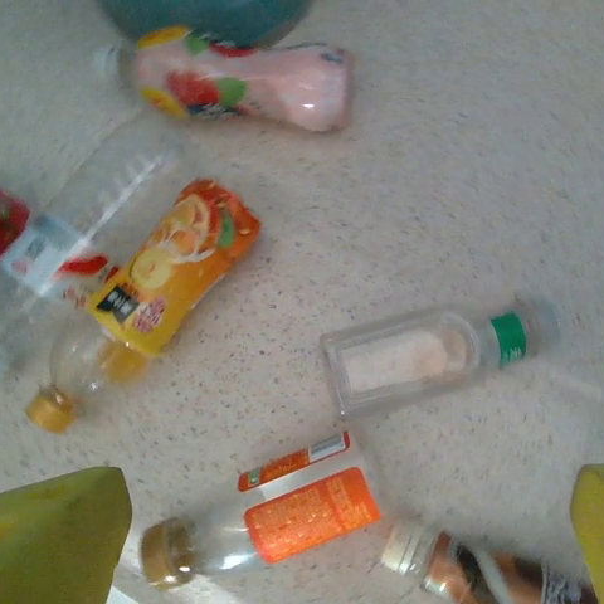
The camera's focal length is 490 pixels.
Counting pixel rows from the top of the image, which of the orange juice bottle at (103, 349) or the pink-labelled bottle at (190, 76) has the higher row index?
the orange juice bottle
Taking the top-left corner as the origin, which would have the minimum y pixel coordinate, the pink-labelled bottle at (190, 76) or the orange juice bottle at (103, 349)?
the pink-labelled bottle
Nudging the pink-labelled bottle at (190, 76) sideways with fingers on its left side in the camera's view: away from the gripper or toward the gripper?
toward the gripper
